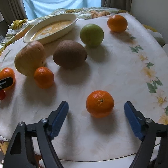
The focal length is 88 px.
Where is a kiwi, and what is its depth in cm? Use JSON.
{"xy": [70, 54], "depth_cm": 13.6}
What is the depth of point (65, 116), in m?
0.099
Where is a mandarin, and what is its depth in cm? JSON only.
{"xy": [100, 103], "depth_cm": 9.9}
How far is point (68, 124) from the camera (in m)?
0.110
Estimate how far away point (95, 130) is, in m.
0.106
